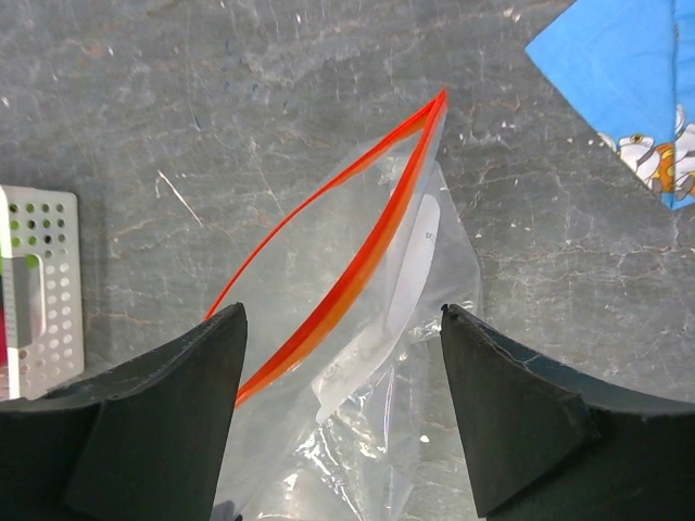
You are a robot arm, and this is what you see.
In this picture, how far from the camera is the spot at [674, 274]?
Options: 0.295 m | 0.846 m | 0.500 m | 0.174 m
0.295 m
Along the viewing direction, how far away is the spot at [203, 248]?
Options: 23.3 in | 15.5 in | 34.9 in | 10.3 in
15.5 in
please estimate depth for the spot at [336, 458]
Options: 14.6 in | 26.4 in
14.6 in
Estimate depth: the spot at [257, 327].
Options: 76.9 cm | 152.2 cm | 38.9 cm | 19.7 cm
38.9 cm
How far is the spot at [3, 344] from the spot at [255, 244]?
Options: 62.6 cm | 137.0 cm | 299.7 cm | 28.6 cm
28.6 cm
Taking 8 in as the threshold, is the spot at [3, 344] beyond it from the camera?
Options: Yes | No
Yes
